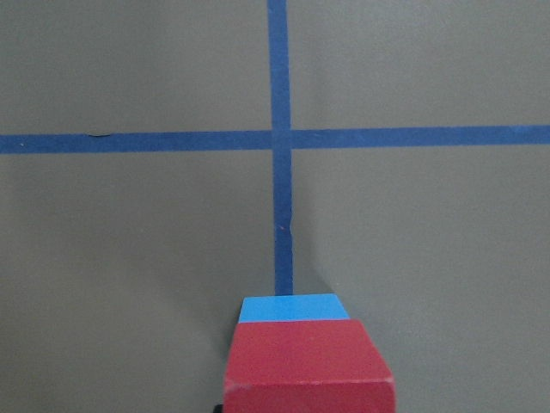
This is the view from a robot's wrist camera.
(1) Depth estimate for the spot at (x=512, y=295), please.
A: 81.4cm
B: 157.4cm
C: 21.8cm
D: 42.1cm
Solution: C
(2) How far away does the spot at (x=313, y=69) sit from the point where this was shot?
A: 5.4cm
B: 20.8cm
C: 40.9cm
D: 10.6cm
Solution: B
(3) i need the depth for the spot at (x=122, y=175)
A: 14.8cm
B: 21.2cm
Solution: B
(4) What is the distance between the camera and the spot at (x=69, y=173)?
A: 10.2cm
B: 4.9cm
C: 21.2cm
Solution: C
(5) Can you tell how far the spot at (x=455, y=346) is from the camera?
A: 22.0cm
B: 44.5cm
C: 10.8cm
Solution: A
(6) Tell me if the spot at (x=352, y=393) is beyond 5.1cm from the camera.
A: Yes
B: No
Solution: A
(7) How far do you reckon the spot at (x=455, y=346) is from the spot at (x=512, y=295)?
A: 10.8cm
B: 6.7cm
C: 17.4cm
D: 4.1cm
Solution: D
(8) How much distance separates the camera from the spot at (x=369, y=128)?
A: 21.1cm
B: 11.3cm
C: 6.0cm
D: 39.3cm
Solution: A
